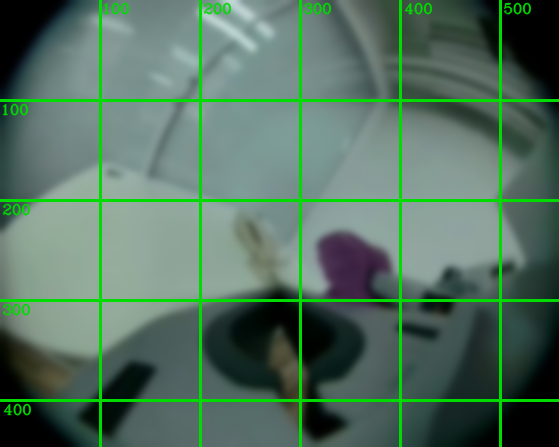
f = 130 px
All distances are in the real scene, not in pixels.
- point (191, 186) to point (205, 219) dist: 26 cm
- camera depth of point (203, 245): 31 cm
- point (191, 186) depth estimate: 53 cm
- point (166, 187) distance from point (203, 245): 30 cm
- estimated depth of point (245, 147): 57 cm
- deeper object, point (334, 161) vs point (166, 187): point (334, 161)
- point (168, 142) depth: 38 cm
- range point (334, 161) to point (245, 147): 70 cm
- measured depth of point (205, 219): 41 cm
